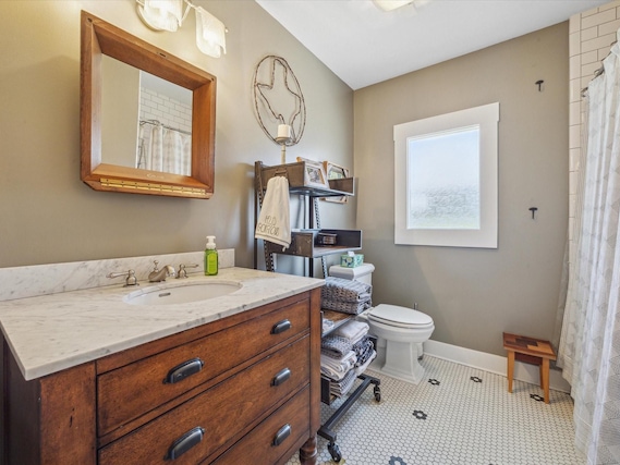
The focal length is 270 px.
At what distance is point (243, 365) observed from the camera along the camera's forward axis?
835mm

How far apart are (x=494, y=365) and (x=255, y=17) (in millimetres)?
2865

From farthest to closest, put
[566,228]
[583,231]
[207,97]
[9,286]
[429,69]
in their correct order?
1. [429,69]
2. [566,228]
3. [583,231]
4. [207,97]
5. [9,286]

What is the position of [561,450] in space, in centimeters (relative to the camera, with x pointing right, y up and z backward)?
(120, -104, -138)

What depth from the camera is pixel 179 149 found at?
1237mm

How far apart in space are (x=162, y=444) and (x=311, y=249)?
98 centimetres

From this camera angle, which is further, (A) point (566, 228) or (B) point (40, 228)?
(A) point (566, 228)

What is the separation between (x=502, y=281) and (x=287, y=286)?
6.06 ft

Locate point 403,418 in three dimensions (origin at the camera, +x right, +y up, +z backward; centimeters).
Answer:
(52, -105, -157)

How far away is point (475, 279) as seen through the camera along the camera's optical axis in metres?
2.20

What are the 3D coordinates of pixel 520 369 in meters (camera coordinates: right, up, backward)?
(1.44, -0.95, -1.97)

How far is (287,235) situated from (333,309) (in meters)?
0.61

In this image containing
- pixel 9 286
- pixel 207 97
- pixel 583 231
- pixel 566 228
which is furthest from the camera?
pixel 566 228

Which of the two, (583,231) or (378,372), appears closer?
(583,231)

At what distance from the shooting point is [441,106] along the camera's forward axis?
2.32m

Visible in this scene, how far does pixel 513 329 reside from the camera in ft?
6.79

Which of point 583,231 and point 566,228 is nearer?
point 583,231

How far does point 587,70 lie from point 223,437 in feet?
8.96

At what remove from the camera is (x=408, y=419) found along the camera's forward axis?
157 centimetres

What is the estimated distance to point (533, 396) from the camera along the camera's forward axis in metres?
1.81

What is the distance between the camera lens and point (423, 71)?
2384mm

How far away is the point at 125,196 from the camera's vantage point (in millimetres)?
1067

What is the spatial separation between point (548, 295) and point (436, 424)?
1.19 metres
